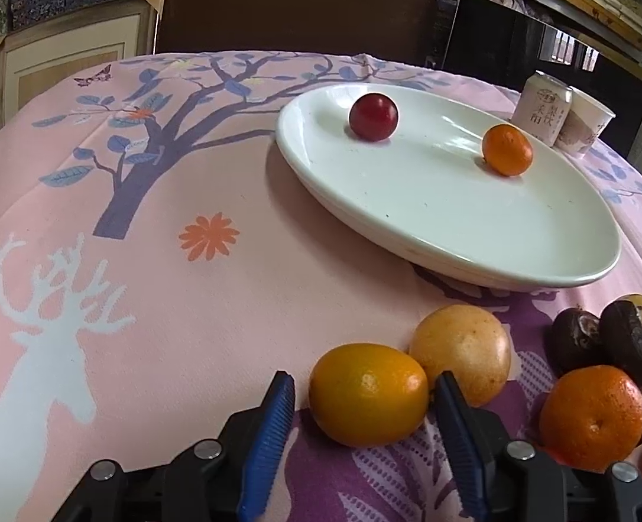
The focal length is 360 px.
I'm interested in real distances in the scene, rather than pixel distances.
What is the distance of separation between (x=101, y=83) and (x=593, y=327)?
53.9 centimetres

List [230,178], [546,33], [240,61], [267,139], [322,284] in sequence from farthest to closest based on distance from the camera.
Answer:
[546,33] > [240,61] > [267,139] > [230,178] > [322,284]

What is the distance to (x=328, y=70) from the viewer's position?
1.367 feet

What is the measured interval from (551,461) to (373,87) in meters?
0.320

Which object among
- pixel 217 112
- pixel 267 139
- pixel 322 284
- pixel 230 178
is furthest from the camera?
pixel 217 112

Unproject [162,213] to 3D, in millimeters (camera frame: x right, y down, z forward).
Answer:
(-92, -28, 195)

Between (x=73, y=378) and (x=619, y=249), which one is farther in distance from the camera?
(x=619, y=249)

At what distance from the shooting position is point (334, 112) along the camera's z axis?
27.8cm

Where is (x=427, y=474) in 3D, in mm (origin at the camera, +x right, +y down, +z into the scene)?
(37, 77, 111)

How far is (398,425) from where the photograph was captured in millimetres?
100

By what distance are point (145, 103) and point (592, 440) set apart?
0.419 m

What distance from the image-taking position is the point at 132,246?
17.5 centimetres

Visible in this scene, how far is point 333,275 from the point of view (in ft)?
0.574

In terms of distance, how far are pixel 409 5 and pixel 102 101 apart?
0.961m

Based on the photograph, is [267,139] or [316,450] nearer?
[316,450]

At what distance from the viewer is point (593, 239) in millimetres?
204

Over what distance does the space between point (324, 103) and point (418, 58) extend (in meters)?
0.932

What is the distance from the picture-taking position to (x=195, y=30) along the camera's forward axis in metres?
0.866

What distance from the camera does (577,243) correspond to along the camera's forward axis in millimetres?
210

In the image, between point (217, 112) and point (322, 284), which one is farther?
point (217, 112)

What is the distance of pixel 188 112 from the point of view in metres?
0.292

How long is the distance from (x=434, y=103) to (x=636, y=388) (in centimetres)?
30.4

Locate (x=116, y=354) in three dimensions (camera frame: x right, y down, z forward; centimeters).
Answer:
(-8.6, 3.6, 13.1)
